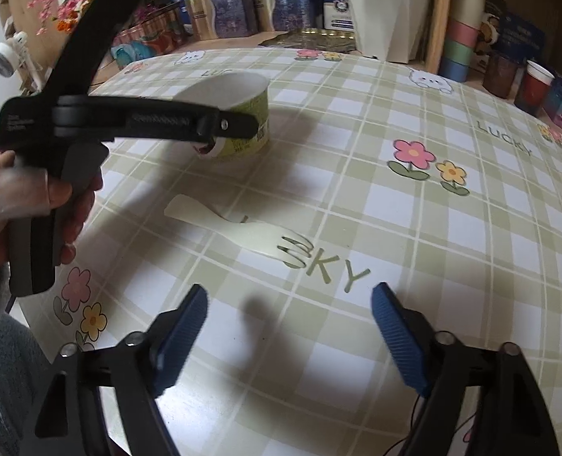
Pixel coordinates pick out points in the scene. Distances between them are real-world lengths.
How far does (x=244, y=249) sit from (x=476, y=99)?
39.2 centimetres

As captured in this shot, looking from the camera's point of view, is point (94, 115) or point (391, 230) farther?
point (391, 230)

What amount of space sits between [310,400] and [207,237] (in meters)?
0.125

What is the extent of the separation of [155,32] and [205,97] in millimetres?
646

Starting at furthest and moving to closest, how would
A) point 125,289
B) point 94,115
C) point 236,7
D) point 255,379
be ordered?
point 236,7, point 125,289, point 255,379, point 94,115

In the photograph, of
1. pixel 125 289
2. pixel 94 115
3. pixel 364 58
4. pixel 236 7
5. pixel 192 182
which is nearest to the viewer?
pixel 94 115

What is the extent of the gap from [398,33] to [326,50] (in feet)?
0.529

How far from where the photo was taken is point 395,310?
0.284 ft

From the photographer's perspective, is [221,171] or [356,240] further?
[221,171]

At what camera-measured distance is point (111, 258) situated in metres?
0.172

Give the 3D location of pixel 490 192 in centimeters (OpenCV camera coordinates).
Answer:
(18.7, -3.1, 17.1)

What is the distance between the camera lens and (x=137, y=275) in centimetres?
16.2

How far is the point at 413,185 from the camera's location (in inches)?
7.18

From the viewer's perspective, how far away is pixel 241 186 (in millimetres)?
197

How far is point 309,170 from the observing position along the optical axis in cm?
20.0

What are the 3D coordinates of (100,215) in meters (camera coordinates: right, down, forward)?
(-0.172, -0.011, 0.200)

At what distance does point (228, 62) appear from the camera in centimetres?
37.0

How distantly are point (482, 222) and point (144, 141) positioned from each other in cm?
35.0

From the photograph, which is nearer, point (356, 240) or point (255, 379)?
point (255, 379)

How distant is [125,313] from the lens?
0.146 m

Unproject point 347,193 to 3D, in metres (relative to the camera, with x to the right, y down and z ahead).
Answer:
(0.050, -0.026, 0.184)

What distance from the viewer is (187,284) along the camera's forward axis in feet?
0.511

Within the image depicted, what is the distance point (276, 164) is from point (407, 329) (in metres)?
0.165
